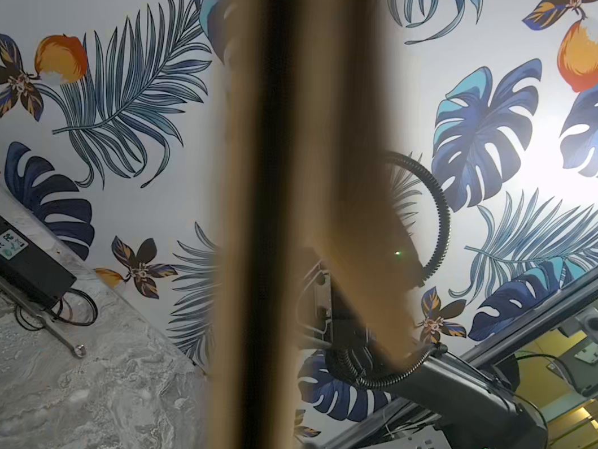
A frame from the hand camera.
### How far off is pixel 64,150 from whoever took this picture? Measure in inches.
25.2in

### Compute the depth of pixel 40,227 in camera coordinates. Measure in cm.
60.2cm

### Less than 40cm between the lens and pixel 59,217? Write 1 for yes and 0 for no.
0

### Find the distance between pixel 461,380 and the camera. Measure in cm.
43.1cm

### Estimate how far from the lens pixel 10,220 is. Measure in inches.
21.6in

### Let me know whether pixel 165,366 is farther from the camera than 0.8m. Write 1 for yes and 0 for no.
0

